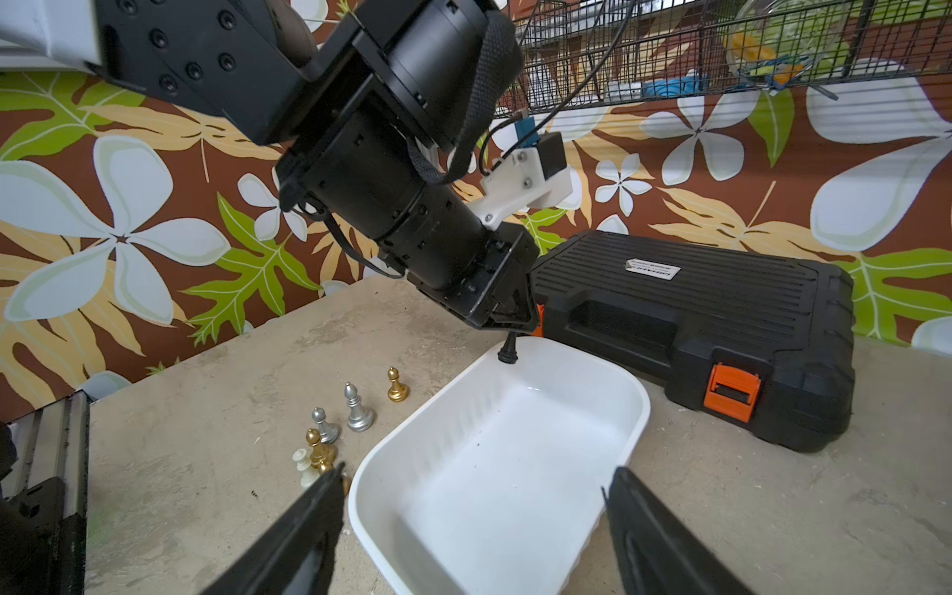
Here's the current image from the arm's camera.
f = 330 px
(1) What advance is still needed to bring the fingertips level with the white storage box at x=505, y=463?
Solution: 0.158 m
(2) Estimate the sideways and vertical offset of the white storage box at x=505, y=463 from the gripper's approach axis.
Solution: Right 0.029 m, then down 0.190 m
